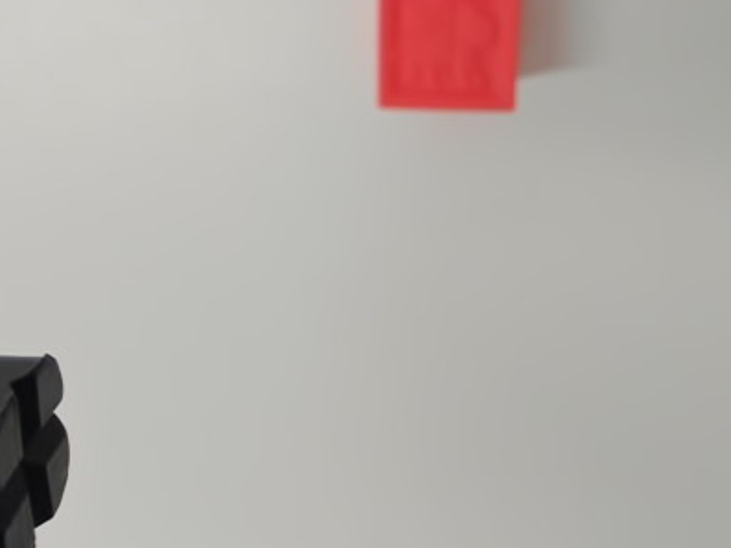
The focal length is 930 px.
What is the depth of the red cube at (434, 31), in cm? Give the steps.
Actual size ~ 5.2 cm
Endpoints: (381, 30), (518, 35)
Apparent size = sqrt((518 - 381)**2 + (35 - 30)**2) = 137 px
Depth = focal length * actual size / apparent size = 930 * 5.2 / 137 = 35.3 cm
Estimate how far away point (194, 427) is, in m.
0.46
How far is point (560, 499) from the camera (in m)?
0.47
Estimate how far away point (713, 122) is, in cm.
41.7
